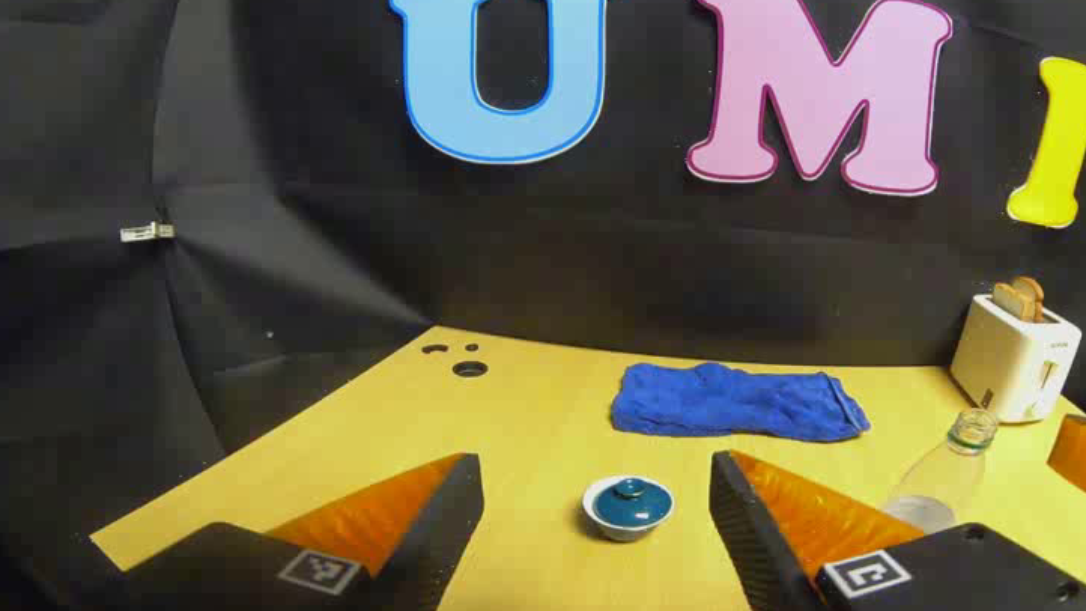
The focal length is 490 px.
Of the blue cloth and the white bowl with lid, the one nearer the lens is the white bowl with lid.
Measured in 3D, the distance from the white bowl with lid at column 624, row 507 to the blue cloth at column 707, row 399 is 30cm.
